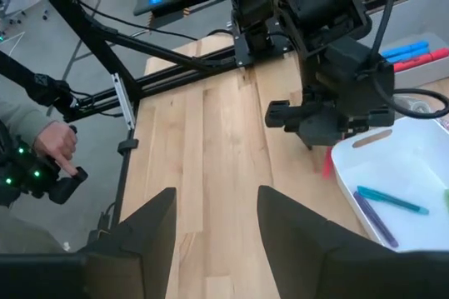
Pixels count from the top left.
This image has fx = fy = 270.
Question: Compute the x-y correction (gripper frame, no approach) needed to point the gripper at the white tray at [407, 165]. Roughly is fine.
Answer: Right: 0.32 m, down: 0.11 m.

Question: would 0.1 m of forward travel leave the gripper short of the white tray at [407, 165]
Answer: Yep.

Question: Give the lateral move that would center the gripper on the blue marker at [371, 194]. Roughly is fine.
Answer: Right: 0.26 m.

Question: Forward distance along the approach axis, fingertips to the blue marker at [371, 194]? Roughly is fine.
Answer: 0.27 m.

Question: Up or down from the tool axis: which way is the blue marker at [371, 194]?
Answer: Down.

